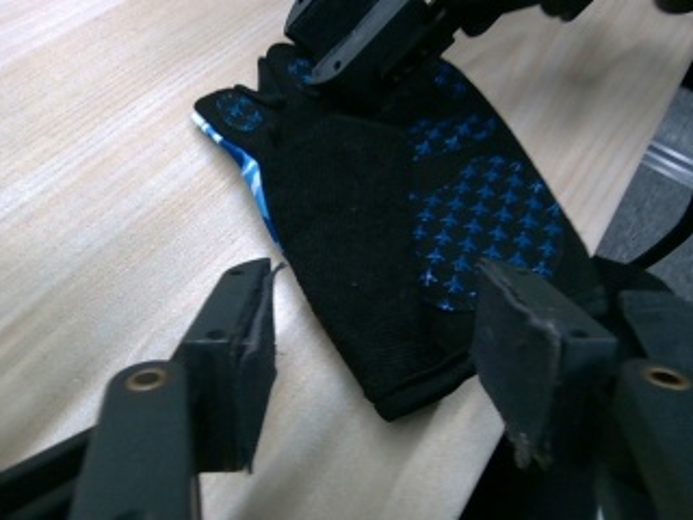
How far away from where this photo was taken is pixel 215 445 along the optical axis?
0.072 m

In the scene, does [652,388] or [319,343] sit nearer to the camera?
[652,388]

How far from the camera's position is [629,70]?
0.189m

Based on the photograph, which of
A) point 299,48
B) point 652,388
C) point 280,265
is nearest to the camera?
point 652,388

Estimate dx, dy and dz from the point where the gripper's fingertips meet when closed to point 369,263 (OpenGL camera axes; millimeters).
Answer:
(-2, 7, -2)

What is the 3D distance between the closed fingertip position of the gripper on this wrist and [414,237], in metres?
0.020

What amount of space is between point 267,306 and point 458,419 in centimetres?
5.6

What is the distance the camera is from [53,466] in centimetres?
6.0

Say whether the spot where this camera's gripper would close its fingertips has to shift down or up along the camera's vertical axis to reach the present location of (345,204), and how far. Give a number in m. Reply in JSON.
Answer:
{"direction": "up", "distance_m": 0.022}

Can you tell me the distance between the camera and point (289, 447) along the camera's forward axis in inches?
4.16

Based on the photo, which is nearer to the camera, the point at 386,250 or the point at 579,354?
the point at 579,354

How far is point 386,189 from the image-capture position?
0.424 feet

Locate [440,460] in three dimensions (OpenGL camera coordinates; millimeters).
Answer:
(22, -46, -108)

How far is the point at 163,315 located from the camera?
11.8cm

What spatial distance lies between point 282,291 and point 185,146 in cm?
5.9

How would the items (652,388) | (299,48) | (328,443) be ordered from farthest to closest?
(299,48)
(328,443)
(652,388)

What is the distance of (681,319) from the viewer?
0.738 ft

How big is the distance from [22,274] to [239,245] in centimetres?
5.5

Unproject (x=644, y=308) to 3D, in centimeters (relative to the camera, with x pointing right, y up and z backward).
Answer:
(14.0, -2.3, -22.2)

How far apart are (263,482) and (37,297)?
0.073 m

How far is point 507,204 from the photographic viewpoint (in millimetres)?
131

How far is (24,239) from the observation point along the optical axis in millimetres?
124

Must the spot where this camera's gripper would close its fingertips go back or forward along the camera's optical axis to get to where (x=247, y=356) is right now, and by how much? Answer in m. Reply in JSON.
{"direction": "back", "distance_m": 0.038}

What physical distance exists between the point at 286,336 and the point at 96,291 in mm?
50

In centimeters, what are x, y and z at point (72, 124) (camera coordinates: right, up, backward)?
(-8.6, 4.3, -14.5)

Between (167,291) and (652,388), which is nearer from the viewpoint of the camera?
(652,388)

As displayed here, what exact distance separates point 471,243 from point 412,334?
3.2 centimetres
